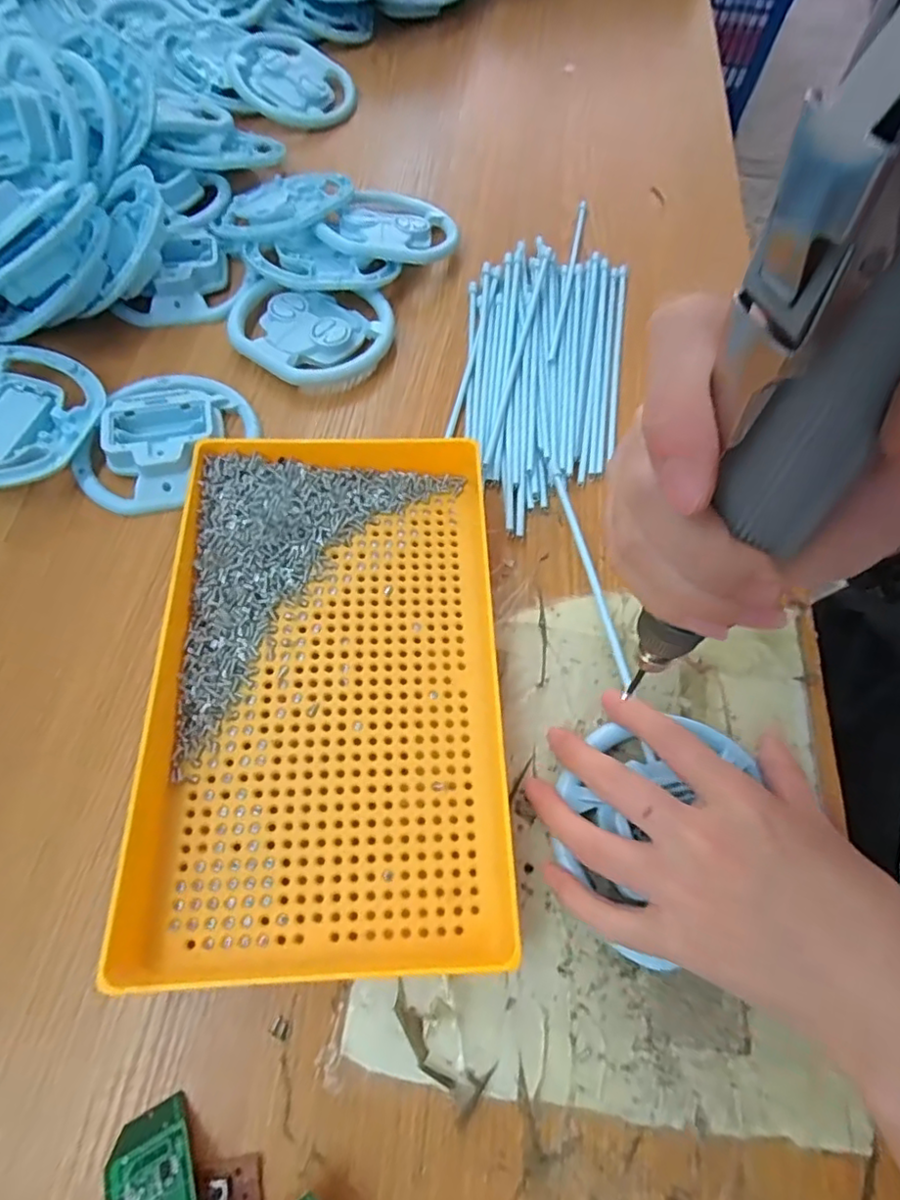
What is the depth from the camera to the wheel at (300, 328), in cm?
39.7
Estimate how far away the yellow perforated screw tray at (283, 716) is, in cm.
28.5
